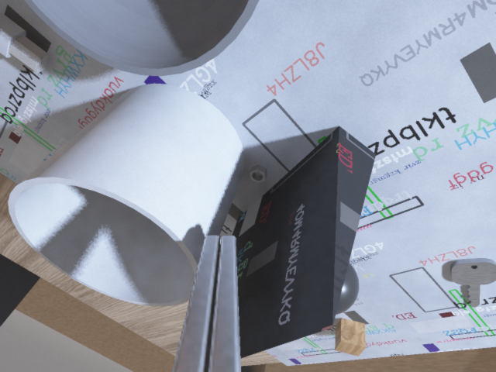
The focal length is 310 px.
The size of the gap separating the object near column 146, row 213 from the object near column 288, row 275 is 0.7 inches.
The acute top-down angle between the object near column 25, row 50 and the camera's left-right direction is 39 deg.
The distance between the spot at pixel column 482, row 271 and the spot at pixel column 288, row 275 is 6.5 inches.
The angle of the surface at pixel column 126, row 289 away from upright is 0 deg.
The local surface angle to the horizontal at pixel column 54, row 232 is 90 deg.
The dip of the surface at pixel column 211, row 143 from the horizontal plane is 90 deg.
